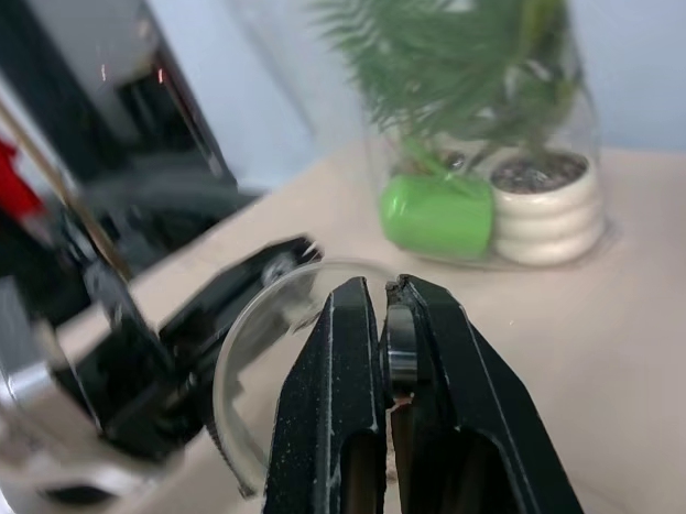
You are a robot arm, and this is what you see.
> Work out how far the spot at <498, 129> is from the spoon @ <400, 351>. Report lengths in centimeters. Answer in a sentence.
A string stretched from the spot at <498, 129> to the spoon @ <400, 351> would measure 26.5 centimeters.
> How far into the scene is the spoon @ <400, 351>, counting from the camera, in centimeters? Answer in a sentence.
The spoon @ <400, 351> is at a depth of 6.7 centimeters.
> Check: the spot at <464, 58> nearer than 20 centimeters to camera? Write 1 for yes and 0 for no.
0
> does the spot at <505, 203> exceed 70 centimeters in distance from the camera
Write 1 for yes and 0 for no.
0
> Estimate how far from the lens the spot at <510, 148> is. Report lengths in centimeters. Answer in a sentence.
The spot at <510, 148> is at a depth of 30.4 centimeters.
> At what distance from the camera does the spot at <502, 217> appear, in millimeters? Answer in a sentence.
Seen from the camera, the spot at <502, 217> lies at a depth of 348 millimeters.
